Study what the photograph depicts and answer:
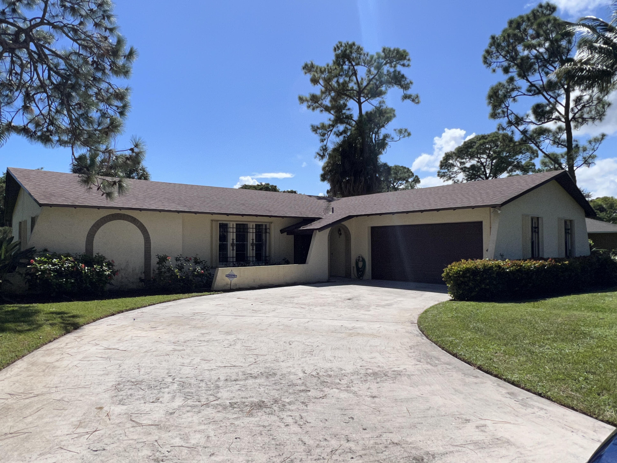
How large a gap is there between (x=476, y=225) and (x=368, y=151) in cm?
2119

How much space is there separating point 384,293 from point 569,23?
55.5ft

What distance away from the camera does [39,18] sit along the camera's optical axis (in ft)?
32.8

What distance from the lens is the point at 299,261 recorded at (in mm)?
18406

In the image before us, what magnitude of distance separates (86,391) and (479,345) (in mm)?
5490

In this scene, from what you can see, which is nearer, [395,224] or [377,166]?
[395,224]

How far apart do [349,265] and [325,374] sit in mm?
13488

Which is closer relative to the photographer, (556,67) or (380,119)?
(556,67)

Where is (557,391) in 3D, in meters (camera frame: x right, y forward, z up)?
(2.77, 4.51, -1.79)

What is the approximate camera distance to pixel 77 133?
10406mm

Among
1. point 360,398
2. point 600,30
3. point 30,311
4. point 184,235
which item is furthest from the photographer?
point 600,30

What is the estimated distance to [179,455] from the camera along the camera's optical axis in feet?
10.9

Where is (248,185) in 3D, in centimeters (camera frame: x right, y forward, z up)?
(-732, 4972, 565)

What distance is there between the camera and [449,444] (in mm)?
3494

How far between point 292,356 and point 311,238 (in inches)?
447

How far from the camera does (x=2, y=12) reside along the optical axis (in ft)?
32.6

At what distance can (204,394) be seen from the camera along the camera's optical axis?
15.0ft

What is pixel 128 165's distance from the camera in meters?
10.3

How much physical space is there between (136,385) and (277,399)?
1.76m

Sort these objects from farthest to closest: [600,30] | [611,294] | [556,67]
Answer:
[556,67], [600,30], [611,294]

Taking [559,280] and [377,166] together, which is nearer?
[559,280]

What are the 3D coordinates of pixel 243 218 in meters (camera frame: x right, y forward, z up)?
(-2.71, 16.86, 0.54)

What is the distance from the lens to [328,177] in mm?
34906
